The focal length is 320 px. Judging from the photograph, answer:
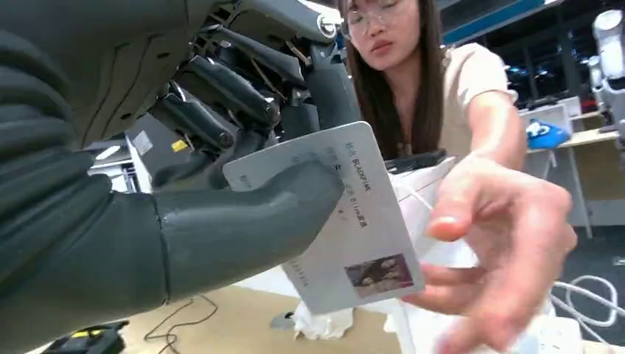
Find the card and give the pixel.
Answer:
(335, 218)

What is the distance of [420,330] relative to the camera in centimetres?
32.4
